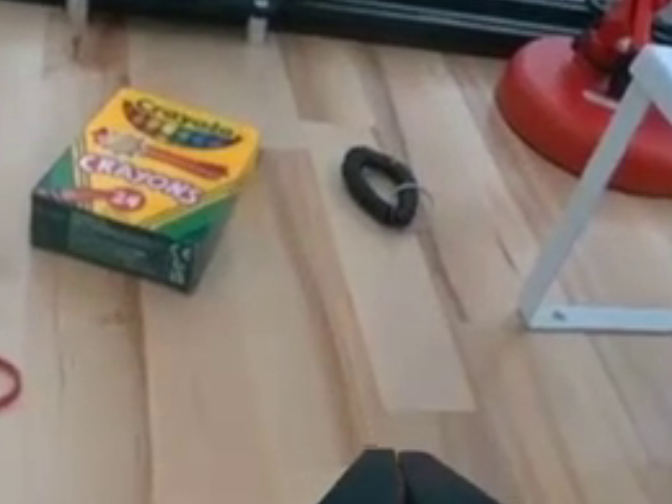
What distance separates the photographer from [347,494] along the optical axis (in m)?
0.087

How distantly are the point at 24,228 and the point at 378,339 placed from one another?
0.162 m

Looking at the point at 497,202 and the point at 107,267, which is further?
the point at 497,202

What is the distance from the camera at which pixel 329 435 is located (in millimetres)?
318

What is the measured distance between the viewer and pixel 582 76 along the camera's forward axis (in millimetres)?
545

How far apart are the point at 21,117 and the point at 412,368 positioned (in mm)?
234

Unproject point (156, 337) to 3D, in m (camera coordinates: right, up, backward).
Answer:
(-0.072, -0.035, -0.336)

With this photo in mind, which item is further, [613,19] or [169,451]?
[613,19]

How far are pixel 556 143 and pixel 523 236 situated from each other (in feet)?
0.292

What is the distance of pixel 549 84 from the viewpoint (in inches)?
20.99

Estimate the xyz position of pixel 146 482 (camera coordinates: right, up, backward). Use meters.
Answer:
(-0.066, -0.080, -0.283)

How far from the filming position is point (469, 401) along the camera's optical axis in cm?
34.8

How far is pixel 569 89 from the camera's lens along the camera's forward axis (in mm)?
531

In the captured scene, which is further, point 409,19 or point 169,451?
point 409,19

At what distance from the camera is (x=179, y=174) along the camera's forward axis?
1.226ft

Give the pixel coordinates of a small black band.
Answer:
[386,187]

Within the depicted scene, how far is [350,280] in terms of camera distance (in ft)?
1.280

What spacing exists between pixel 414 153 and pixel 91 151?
0.189m
